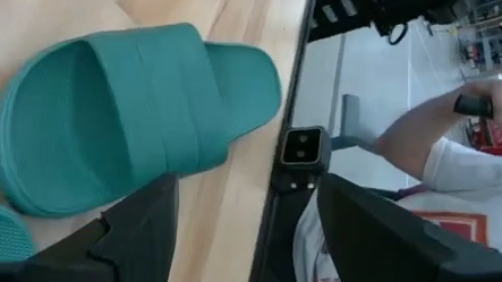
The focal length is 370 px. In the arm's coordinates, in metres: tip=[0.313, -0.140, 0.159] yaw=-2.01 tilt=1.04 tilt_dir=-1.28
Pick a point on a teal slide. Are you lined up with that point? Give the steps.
Teal slide: at (134, 114)
Where the gripper would land if lowered vertically: (47, 202)
Gap right in the image ≈ 0.032 m
Gap up in the image ≈ 0.048 m
Image right, in the arm's axes = (cos(yaw), sin(yaw)) = (cos(-2.01), sin(-2.01)) = (-0.425, -0.905)
Image up, in the arm's axes = (-sin(yaw), cos(yaw)) = (0.905, -0.425)
Move = gap right * image right + gap up * image up = 0.032 * (-0.425, -0.905) + 0.048 * (0.905, -0.425) = (0.030, -0.049) m
New position = tip + move = (0.313, -0.140) + (0.030, -0.049) = (0.343, -0.189) m
Length of the move = sqrt(0.030^2 + (-0.049)^2) = 0.057 m
Lined up (within 0.02 m)? 0.057 >= 0.02, so no
